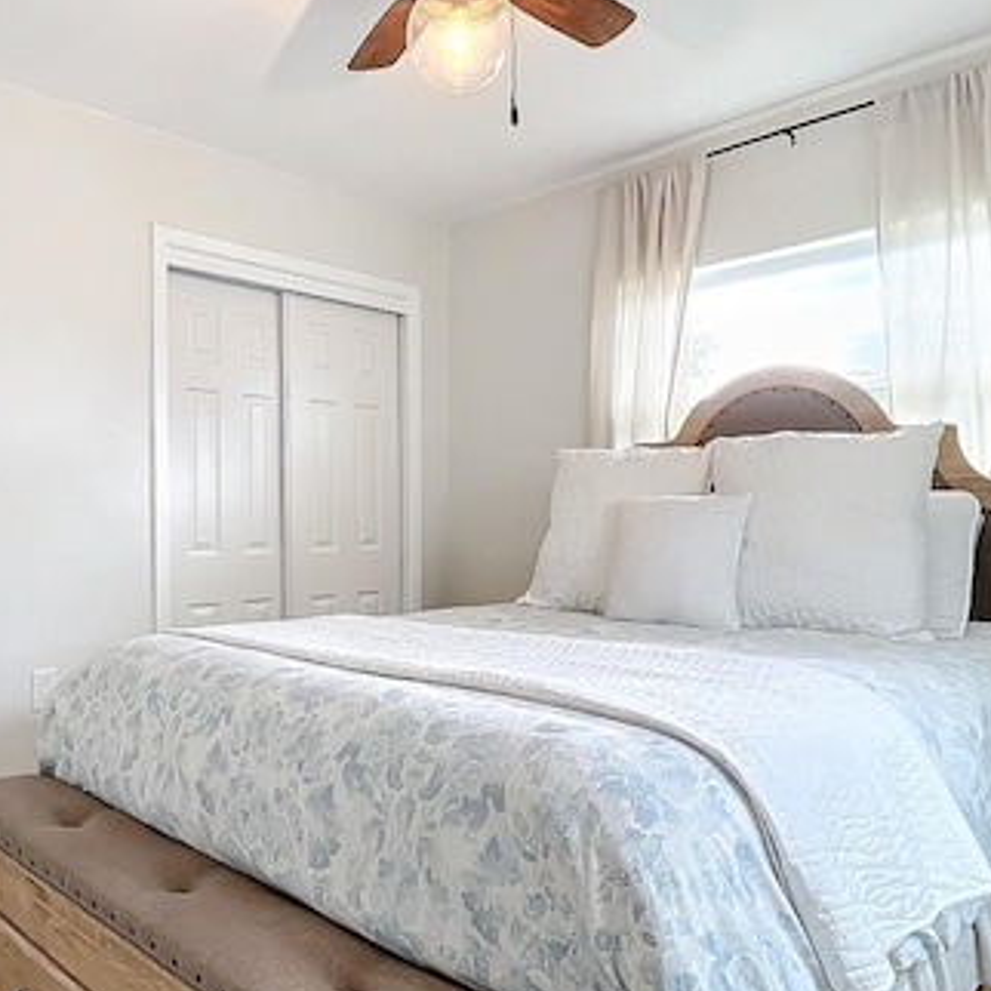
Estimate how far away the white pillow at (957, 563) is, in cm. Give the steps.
Edges: (954, 489), (954, 637)
True size ≈ 37.7 cm
Apparent size = 637 - 489 = 148 px
Focal length ≈ 910 px
Depth = focal length * true size / apparent size = 910 * 37.7 / 148 = 231.8 cm
